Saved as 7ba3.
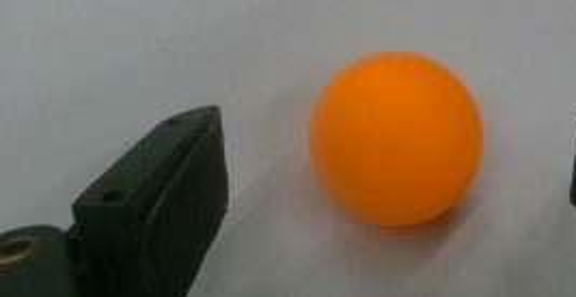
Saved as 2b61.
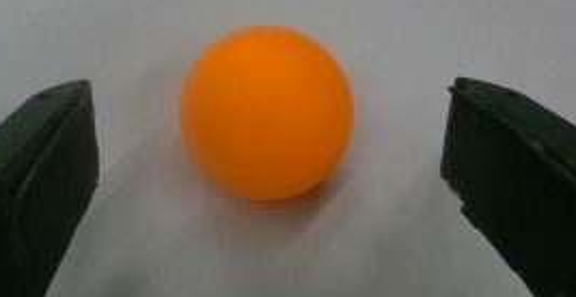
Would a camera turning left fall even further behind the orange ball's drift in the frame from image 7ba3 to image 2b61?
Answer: no
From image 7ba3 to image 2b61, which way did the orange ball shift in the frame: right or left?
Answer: left
